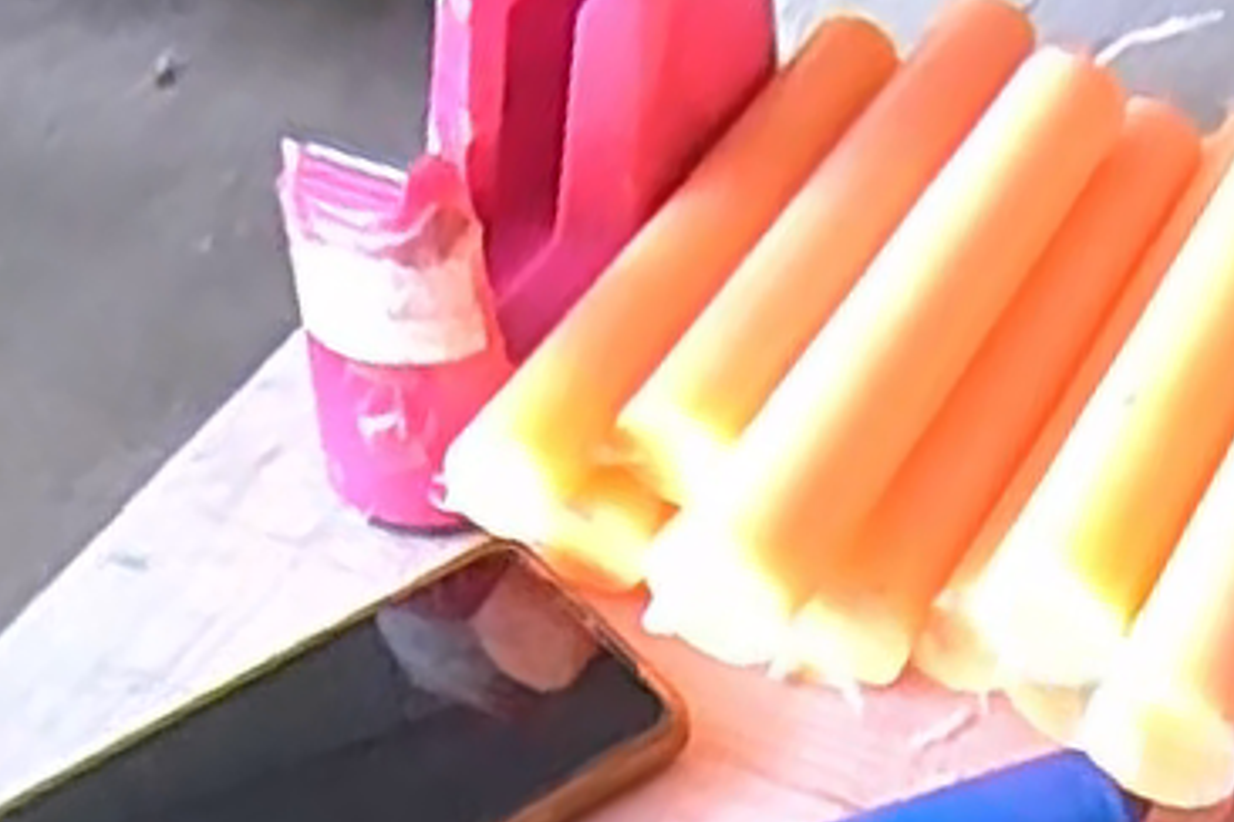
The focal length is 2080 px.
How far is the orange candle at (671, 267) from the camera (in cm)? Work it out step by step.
Opposite edges: (826, 18), (550, 557)
Real span: about 15.2 cm
Apparent span = sqrt((826 - 550)^2 + (557 - 18)^2) = 606 px
Distance = focal length * real span / apparent span = 2080 * 15.2 / 606 = 52.2 cm
